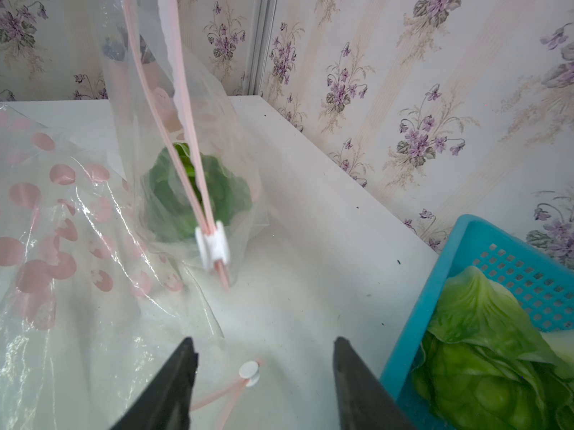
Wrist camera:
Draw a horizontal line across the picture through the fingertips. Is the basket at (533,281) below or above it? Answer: In the picture, the basket at (533,281) is above the fingertips.
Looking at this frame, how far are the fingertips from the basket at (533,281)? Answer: 428 mm in a straight line.
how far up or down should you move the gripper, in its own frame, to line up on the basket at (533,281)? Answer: It's 132 mm down in the gripper's frame.
